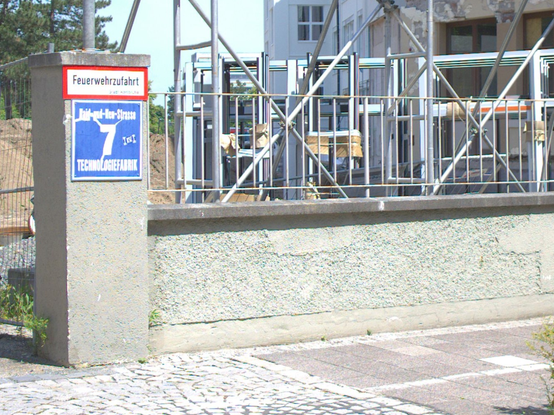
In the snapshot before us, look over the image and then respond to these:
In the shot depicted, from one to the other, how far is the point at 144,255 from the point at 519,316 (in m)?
3.37

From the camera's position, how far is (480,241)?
1078 centimetres

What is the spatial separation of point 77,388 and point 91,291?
0.66m

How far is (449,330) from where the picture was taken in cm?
1067

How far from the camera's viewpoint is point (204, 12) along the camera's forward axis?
1062 centimetres

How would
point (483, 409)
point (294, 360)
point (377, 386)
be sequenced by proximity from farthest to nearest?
point (294, 360), point (377, 386), point (483, 409)

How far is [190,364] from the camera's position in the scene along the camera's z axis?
9287 millimetres

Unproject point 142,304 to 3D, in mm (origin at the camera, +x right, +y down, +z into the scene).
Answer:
(-858, 618, 9154)

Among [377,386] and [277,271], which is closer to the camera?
[377,386]

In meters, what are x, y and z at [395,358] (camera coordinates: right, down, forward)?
(0.79, 1.00, 9.57)

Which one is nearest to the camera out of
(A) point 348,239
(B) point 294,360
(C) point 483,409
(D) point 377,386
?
(C) point 483,409

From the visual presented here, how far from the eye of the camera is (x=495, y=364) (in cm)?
941

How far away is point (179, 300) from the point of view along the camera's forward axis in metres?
9.41

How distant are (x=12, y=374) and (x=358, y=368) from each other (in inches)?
86.3

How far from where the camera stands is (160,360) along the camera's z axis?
30.5ft

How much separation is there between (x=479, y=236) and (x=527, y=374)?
6.28ft

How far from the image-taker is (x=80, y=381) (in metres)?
8.73

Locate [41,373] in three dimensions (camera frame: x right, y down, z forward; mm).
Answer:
(-1457, 1025, 8883)

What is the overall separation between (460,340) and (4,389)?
11.4 feet

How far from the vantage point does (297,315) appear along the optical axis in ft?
32.5

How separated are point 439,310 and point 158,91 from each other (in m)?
2.87

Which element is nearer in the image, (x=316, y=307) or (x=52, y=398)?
(x=52, y=398)

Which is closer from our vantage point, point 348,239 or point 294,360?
point 294,360
